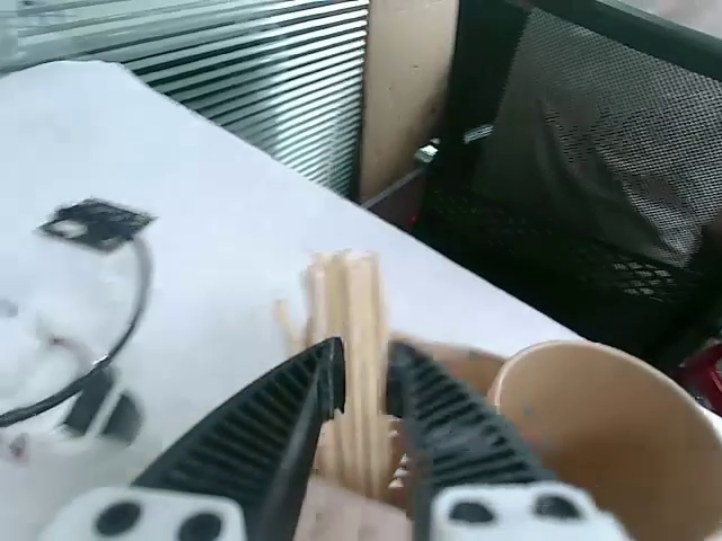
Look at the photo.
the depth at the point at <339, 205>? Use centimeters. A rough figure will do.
~50 centimeters
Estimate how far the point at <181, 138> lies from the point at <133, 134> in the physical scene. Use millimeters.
~47 millimeters
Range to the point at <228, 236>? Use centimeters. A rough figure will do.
~45 centimeters
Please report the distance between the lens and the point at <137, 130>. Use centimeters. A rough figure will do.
~54 centimeters
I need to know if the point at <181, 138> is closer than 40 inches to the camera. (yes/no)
yes
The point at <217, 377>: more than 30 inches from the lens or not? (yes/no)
no
